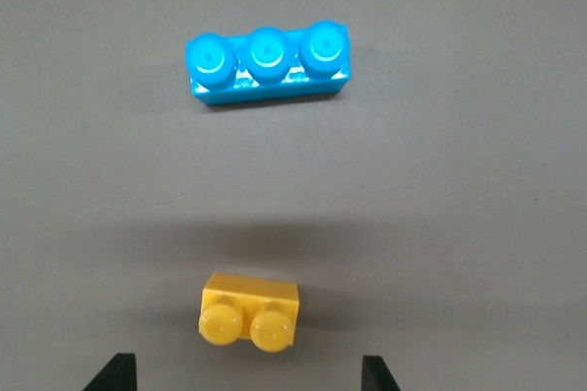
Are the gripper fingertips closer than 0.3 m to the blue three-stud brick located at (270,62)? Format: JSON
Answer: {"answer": true}
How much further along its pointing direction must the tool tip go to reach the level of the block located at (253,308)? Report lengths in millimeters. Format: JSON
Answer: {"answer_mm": 80}
